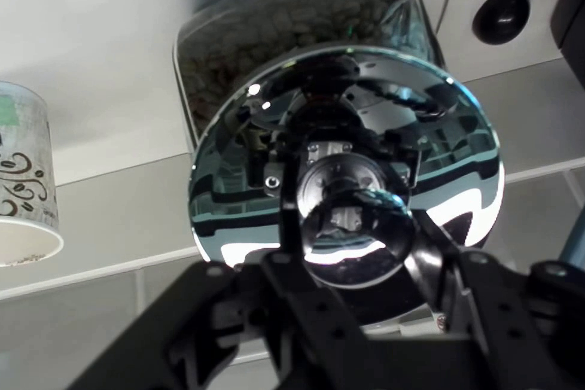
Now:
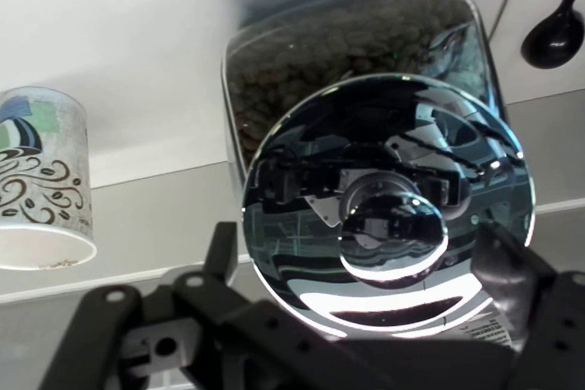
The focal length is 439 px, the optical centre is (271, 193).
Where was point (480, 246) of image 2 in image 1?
moved
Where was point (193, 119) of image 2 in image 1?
[156, 109]
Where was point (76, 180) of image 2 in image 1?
[38, 172]
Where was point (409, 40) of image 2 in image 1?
[350, 14]
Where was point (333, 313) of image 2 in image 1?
hidden
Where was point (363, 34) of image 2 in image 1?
[308, 11]
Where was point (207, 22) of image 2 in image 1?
[161, 8]
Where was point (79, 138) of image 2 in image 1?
[40, 130]
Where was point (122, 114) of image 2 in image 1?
[84, 106]
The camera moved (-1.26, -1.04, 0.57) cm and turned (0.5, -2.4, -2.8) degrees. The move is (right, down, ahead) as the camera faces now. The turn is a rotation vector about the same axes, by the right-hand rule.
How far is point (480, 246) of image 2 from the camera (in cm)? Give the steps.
In image 1: it moved, so can't triangulate
Depth by eye ≈ 15.6 cm
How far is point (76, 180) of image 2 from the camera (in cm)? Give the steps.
In image 1: (38, 172)
Lens distortion: small
Without the rotation = (38, 172) rotated by (-0.5, 2.4, 2.8) degrees = (62, 166)
Shift in x = 62 - 76 = -14 px
Pixels from centre = 62 - 271 = -209 px
Depth = (focal length * move right - pixels from centre * move ahead) / shift = (439 * (-1.26) - (-209) * 0.57) / (-14) = (-553.14 - (-119.13)) / (-14) = -434.01 / (-14) = 31.0 cm
